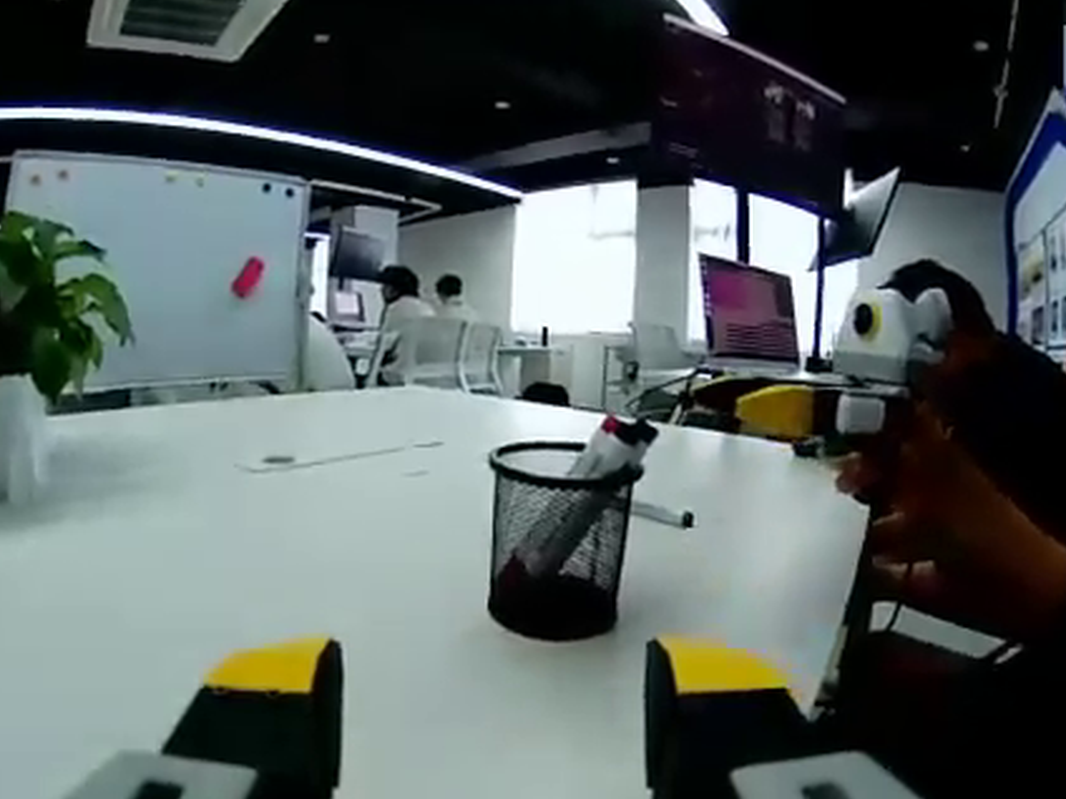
[request] Could a parallel gripper set to 100 mm close around the pen holder? Reply YES or NO.
[reply] YES
[request] Which has the lower depth value, the whiteboard located at (179, 229) or the pen holder?
[reply] pen holder
